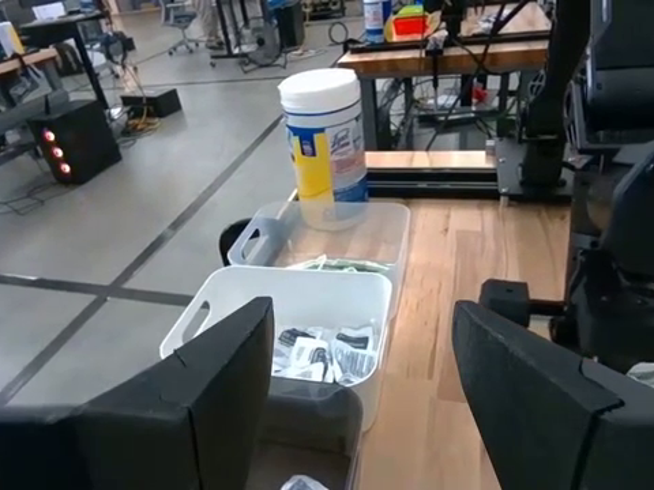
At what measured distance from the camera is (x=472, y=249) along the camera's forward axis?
0.579 meters

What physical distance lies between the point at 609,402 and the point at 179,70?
6.049m

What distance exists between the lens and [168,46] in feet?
19.857

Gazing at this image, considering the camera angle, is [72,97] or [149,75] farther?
[149,75]

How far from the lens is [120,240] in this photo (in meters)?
2.431

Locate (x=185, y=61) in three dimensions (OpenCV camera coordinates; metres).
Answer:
(-1.801, -2.340, 5.645)

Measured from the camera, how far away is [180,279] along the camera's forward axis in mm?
2044

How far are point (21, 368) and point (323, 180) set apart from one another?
1.712 meters

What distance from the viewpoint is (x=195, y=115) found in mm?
4137

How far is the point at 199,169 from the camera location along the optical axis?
3.087 metres

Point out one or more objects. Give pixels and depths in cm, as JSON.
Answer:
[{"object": "bins", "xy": [301, 294], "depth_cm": 47.0}]

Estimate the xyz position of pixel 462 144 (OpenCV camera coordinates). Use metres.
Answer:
(0.762, -0.563, 2.472)

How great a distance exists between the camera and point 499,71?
146.0 centimetres

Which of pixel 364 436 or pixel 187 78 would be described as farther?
pixel 187 78

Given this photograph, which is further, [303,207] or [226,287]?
[303,207]

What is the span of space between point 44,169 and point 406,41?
10.305ft

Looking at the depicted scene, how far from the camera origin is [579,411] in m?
0.062

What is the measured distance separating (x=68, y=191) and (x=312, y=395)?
3.318 m
